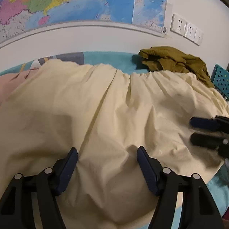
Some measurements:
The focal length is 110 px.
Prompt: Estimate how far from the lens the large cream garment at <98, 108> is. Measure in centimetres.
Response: About 14.0cm

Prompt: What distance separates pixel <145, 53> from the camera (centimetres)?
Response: About 32.0cm

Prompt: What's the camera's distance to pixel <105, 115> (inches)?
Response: About 5.2in

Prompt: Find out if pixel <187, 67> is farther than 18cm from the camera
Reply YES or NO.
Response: YES

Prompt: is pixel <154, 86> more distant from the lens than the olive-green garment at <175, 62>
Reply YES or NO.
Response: NO

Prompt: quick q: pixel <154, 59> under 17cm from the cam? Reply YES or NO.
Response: NO

